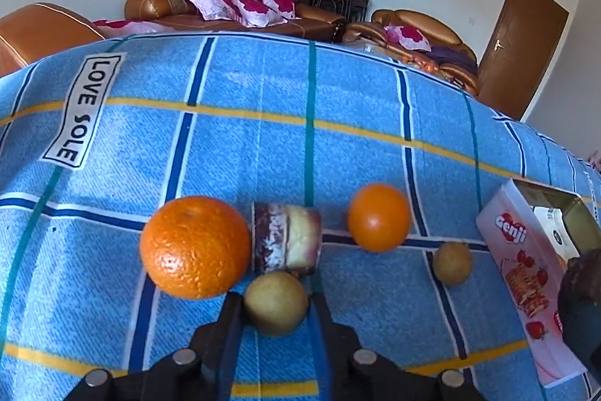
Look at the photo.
For the blue checked cloth seen at [234, 130], the stationary target, which direction must the small brown fruit seen at [452, 262] be moved horizontally in the image? left
Is the small yellow-green fruit seen at [276, 308] less than 3.4cm in width? Yep.
So in this shot, is the small yellow-green fruit seen at [276, 308] right or left of the small brown fruit seen at [452, 262]? left
In the frame, which way do you look from the blue checked cloth seen at [234, 130] to find the small brown fruit seen at [452, 262]: down or up? down
If a person carried the blue checked cloth seen at [234, 130] to the small yellow-green fruit seen at [276, 308], would they be moving it farther from the camera or closer to the camera? closer
